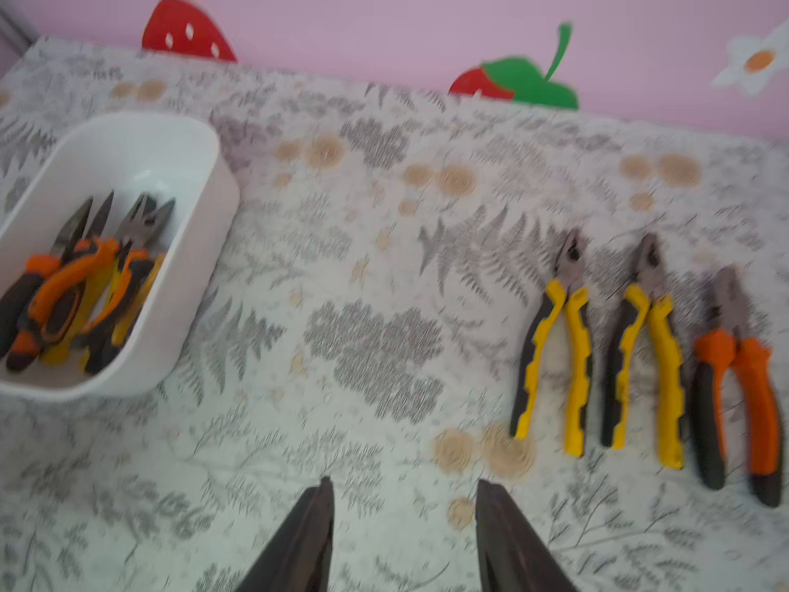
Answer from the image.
Q: If this photo were rotated a quarter turn anticlockwise, which part would the white storage box at (130, 153) end up in, bottom or top?
A: top B: bottom
A: B
Q: Before grasping, the arm should get the white storage box at (130, 153) into the image centre. Should the camera yaw right or left?
A: right B: left
A: B
